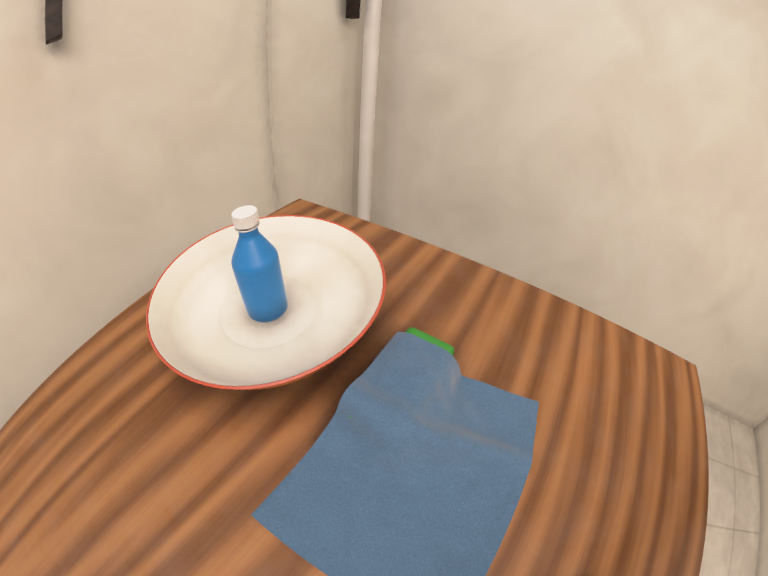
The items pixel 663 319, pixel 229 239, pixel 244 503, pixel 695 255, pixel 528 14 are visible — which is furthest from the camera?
pixel 663 319

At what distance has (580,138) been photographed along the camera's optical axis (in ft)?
2.95

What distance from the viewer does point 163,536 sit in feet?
0.51

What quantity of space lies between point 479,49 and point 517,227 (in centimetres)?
80.1

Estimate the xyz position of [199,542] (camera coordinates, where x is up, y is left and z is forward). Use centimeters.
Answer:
(-22.3, 16.1, 16.1)

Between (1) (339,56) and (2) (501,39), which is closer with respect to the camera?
(2) (501,39)

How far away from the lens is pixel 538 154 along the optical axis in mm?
1035

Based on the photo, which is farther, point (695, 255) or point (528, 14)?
point (695, 255)

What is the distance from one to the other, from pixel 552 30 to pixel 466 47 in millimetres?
361

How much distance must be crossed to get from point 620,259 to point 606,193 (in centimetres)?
31.1

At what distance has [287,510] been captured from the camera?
20.2 centimetres

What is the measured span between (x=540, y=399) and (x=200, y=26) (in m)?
1.09

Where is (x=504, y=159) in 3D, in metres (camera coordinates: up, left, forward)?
(0.542, -0.509, 1.128)

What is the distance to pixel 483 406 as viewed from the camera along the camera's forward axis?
0.29m

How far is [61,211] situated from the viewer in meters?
0.41

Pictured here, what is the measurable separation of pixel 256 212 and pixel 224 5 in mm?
823

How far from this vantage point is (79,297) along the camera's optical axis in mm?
516

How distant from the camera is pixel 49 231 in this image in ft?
1.28

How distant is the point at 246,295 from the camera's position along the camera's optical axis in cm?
32.1

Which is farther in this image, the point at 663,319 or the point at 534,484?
the point at 663,319

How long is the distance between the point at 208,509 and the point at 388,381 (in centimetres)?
21.6

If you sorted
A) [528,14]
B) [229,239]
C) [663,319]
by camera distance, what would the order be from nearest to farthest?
1. [229,239]
2. [528,14]
3. [663,319]

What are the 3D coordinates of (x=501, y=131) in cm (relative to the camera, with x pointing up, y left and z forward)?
(64.4, -48.3, 106.4)
